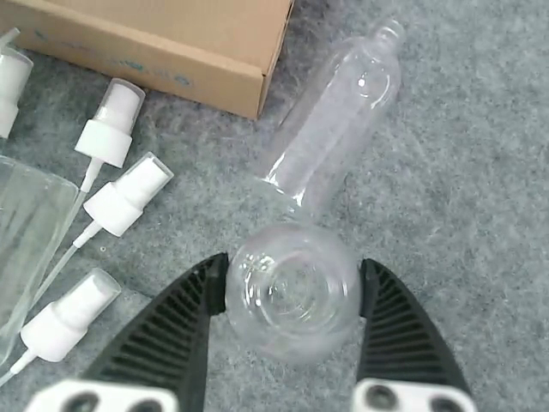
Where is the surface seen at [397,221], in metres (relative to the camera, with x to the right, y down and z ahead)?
(0.065, 0.008, 0.219)

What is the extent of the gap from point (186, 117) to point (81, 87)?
0.060m

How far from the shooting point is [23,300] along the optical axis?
0.640 feet

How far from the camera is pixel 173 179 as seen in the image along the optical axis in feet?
0.695

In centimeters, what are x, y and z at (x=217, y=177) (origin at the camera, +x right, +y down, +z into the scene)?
(-3.6, -1.7, 21.4)

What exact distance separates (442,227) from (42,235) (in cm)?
21.6

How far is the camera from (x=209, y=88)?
191 millimetres

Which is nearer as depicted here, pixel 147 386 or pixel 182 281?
pixel 147 386

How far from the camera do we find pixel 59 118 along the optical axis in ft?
0.693

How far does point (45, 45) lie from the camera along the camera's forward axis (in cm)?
19.8

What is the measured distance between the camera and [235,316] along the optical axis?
0.414ft

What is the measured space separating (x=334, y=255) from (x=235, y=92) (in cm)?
10.0

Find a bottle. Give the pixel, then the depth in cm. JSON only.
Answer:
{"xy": [292, 304], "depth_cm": 12.5}

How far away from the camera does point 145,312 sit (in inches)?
3.93

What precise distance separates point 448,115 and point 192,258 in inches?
6.66

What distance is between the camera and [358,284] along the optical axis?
12.7 cm

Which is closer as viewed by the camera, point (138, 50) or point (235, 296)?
point (235, 296)

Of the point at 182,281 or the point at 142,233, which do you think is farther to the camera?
the point at 142,233
